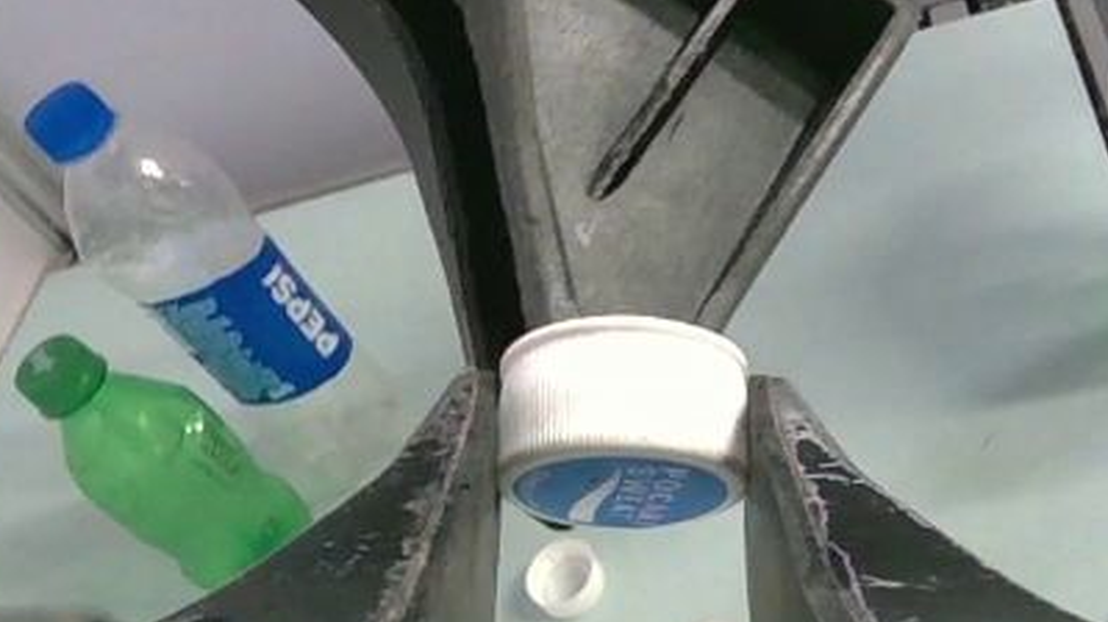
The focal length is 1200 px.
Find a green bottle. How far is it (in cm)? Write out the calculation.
Pixel: (159, 465)
Opposite edges: (103, 507), (203, 403)
Apparent size = sqrt((203 - 103)^2 + (507 - 403)^2) = 144 px
Real size ≈ 5.8 cm
Distance = focal length * real size / apparent size = 1200 * 5.8 / 144 = 48.3 cm
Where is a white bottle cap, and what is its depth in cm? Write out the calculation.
Pixel: (617, 381)
Opposite edges: (501, 422), (742, 422)
Apparent size = 742 - 501 = 241 px
Real size ≈ 2.6 cm
Distance = focal length * real size / apparent size = 1200 * 2.6 / 241 = 12.9 cm
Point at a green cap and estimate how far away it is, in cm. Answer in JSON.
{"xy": [62, 373], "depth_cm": 47.5}
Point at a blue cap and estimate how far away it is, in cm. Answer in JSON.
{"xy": [70, 123], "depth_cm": 46.1}
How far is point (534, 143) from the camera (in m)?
0.156
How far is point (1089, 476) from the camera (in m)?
0.456
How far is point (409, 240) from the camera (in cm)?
72.1
